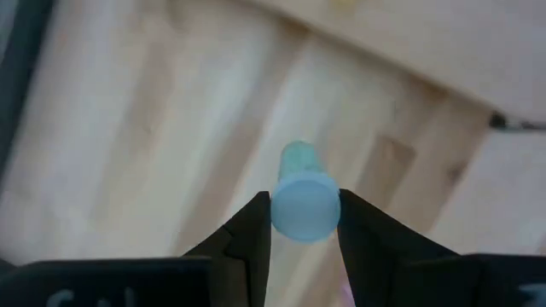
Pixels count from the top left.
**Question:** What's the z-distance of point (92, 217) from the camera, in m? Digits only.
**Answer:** 0.280

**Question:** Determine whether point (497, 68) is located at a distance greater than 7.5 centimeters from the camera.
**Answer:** yes

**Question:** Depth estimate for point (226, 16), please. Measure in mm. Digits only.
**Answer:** 242

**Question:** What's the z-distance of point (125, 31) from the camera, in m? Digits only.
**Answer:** 0.253

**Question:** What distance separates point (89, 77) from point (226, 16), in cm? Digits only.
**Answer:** 14.4

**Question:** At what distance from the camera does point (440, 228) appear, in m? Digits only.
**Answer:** 0.246

